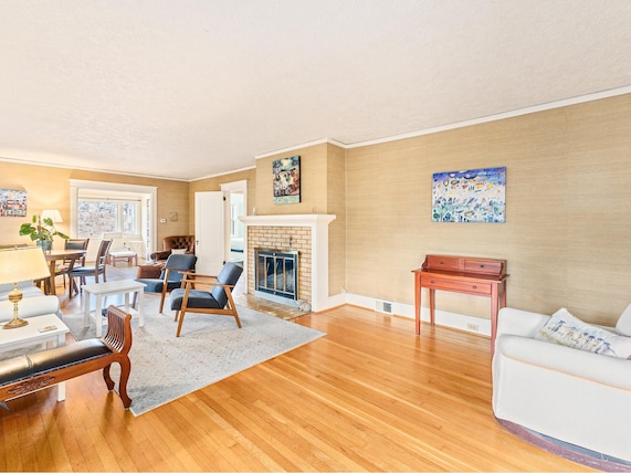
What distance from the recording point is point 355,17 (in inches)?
72.5

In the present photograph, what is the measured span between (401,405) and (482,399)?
25.0 inches

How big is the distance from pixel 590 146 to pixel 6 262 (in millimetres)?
5135

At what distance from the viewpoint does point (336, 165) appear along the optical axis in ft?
15.4

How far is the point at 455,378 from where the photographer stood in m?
2.67

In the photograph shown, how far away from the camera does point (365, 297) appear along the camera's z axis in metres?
4.76

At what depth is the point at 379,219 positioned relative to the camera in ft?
14.9

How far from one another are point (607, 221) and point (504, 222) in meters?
0.82

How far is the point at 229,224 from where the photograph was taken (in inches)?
287

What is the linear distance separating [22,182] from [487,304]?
831 cm

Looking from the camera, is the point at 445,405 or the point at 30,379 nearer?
the point at 30,379

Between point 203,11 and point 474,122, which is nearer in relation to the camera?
point 203,11

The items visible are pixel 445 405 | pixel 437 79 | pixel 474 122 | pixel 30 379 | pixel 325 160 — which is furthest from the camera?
pixel 325 160

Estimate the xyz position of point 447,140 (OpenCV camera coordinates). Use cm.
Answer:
(165, -121, 393)

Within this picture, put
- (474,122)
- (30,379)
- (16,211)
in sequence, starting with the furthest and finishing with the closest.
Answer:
(16,211), (474,122), (30,379)

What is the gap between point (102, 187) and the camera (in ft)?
22.5

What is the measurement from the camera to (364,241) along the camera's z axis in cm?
474

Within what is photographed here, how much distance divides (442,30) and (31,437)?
3.63 metres

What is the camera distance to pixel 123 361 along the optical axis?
2.06 m

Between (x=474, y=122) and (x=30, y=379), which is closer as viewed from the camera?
(x=30, y=379)

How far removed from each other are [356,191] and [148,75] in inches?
124

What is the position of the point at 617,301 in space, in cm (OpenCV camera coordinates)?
(283, 61, 300)

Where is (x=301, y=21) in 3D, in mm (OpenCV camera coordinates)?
(-93, -1324, 1863)
